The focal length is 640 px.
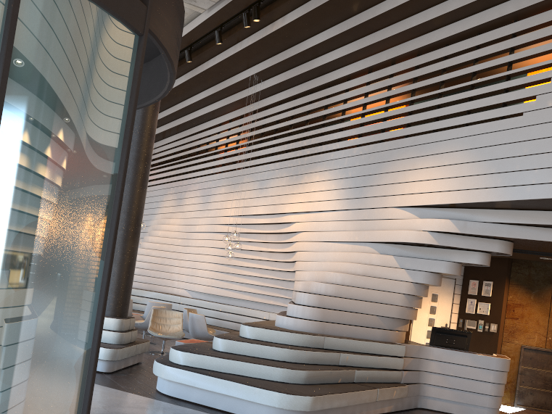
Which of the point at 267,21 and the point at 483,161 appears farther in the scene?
the point at 267,21

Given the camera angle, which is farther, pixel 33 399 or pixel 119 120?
pixel 119 120

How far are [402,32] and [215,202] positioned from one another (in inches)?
270

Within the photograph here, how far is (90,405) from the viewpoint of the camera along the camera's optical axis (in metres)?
2.47

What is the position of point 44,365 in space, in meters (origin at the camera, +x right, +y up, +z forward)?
(-0.82, -0.56, 2.24)

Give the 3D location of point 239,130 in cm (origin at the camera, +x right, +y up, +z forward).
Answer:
(-83, 174, 1487)

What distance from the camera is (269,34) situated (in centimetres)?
1135

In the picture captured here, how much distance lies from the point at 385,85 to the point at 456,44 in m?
1.50

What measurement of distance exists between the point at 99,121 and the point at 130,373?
274 inches

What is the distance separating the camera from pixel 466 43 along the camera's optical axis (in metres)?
8.95

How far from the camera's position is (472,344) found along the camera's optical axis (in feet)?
37.4

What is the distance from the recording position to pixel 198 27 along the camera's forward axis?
12.0m

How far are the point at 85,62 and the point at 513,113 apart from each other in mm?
6679

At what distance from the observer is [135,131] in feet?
30.6

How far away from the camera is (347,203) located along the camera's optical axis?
34.7ft

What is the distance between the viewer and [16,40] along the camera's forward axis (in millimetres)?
2102

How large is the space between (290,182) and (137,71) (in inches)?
382

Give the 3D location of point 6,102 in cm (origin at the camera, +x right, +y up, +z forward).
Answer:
(-86, 33, 208)

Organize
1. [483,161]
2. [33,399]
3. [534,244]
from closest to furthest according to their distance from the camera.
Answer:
[33,399], [483,161], [534,244]

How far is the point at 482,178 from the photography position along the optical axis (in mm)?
8163

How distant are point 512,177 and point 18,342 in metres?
6.78

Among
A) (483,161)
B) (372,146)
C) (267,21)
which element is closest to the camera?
(483,161)

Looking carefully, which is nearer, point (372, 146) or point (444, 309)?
point (372, 146)
